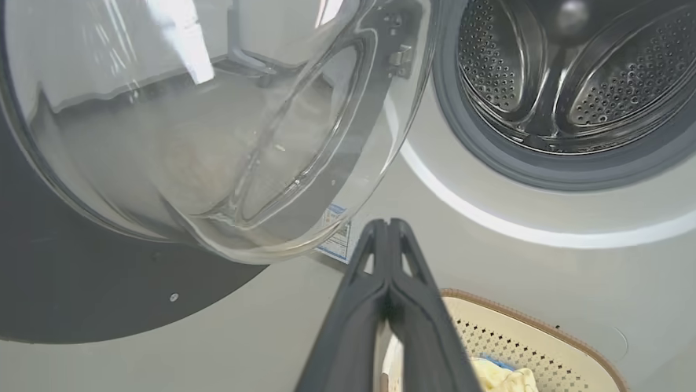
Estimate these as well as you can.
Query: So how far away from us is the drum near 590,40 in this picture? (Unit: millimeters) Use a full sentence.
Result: The drum near 590,40 lies at roughly 609 mm from the camera.
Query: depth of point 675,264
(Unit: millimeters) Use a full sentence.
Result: Point 675,264 is at a depth of 430 mm.
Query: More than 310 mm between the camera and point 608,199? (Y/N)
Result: Y
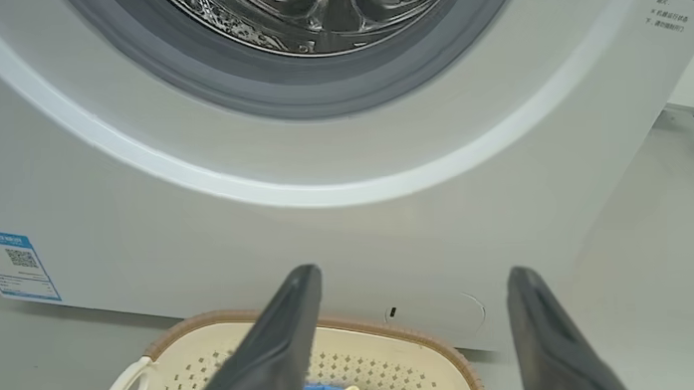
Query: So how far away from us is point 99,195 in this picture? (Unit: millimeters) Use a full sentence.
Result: Point 99,195 lies at roughly 437 mm from the camera.
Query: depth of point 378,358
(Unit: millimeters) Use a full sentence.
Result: Point 378,358 is at a depth of 455 mm.
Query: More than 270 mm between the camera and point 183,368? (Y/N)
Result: Y
